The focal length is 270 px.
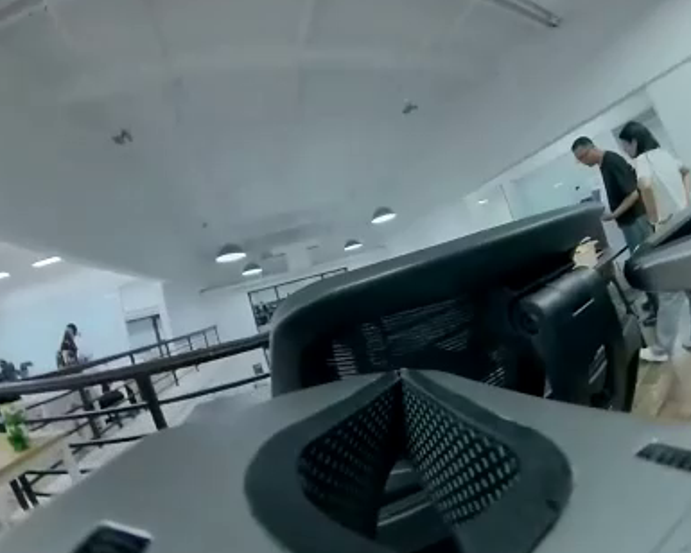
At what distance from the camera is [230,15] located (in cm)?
164.9

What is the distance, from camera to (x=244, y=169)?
12.409 ft

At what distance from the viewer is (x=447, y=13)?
1.851m

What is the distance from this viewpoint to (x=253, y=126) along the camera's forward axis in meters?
3.043

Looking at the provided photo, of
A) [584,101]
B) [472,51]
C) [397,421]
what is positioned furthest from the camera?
[472,51]

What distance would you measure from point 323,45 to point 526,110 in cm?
273.2

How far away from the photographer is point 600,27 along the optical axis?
1284mm

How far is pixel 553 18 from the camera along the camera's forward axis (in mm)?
1583

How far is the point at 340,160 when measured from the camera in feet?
13.631

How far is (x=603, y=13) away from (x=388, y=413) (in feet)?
12.711

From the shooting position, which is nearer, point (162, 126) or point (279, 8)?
point (279, 8)

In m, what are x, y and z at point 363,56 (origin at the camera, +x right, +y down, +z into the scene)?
(0.095, -2.354, 2.354)

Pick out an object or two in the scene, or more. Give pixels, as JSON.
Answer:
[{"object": "backrest", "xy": [438, 304]}]

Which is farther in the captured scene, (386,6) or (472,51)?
(472,51)

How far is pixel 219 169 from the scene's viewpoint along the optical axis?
142.55 inches

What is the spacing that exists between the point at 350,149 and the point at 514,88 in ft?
8.509

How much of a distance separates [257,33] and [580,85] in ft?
11.591

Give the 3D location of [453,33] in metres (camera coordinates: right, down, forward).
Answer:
(1.080, -2.684, 2.097)
